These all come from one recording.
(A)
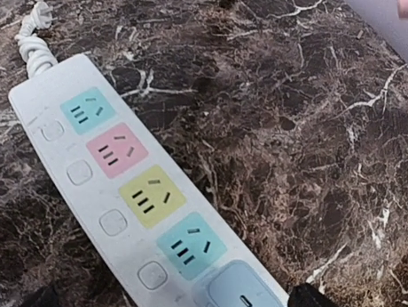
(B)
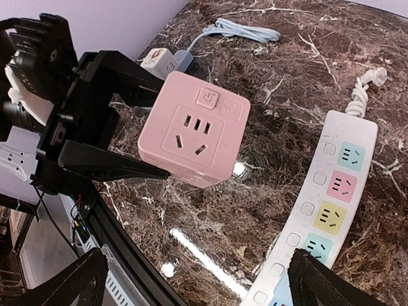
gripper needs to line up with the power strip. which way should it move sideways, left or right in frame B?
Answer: Right.
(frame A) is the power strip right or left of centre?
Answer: Left.
